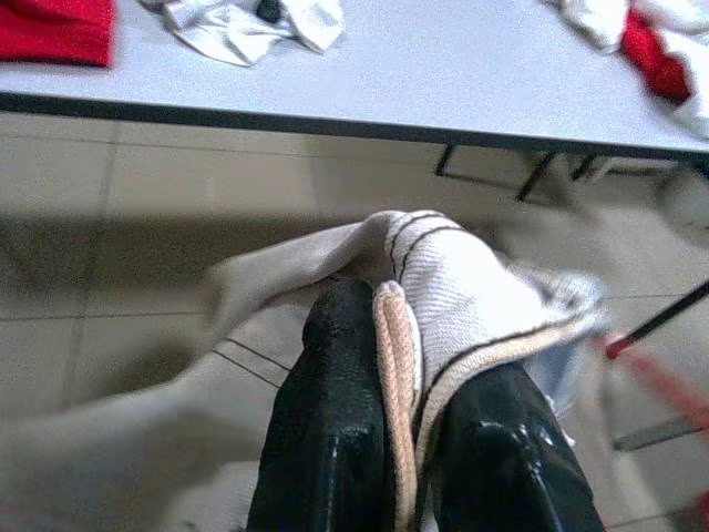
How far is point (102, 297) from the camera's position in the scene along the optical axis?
3.039 ft

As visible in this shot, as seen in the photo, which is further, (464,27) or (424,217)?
(464,27)

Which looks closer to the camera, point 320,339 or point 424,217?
point 320,339

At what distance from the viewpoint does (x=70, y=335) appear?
0.871 meters

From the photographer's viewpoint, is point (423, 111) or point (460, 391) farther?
point (423, 111)

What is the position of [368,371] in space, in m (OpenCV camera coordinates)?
(0.001, 0.014, 0.062)

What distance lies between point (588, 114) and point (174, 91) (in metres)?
0.375

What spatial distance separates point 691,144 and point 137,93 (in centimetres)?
50.7

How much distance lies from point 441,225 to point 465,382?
39 mm

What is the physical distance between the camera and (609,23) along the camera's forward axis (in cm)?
55.2

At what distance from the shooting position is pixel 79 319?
2.919ft

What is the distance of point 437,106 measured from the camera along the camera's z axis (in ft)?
1.229

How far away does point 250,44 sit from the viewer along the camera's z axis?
348 mm

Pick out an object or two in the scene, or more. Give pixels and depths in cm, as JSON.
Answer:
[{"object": "ribbed collar", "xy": [396, 333], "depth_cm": 6.5}]

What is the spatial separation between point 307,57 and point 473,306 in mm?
356

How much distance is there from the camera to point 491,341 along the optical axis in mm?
63

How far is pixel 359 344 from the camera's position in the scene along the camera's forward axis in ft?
0.217

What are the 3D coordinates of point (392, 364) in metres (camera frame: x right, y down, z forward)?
(0.005, 0.013, 0.063)
